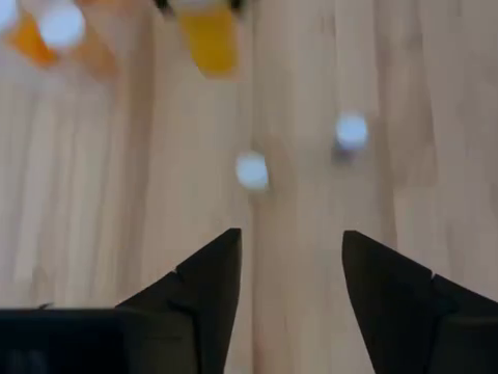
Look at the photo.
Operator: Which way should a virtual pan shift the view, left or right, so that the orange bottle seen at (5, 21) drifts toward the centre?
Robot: Left.
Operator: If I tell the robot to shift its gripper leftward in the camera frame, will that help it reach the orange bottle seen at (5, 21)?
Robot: Yes.
